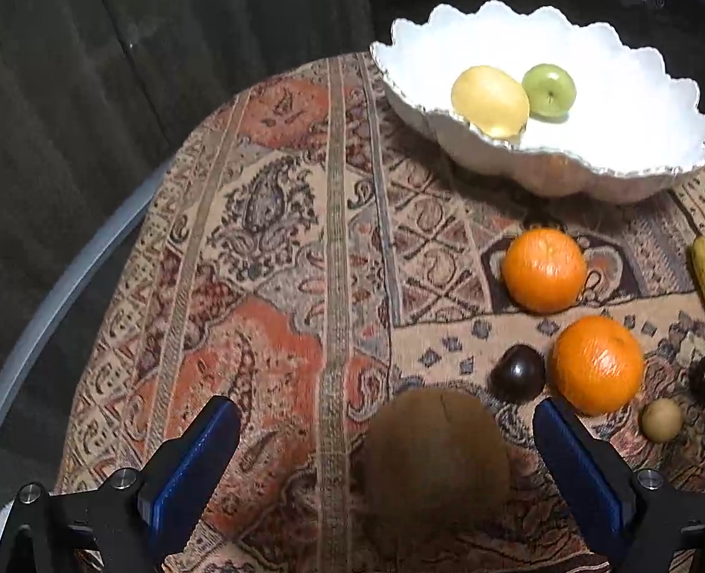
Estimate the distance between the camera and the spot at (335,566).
The depth is 13.8 centimetres.
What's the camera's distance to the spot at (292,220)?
It's about 25.6 centimetres away.
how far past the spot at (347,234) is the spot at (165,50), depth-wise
The gap is 10.2 centimetres.
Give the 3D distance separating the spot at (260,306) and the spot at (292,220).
Looks like 6.8 centimetres.
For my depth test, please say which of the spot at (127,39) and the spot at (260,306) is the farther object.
The spot at (127,39) is the farther one.
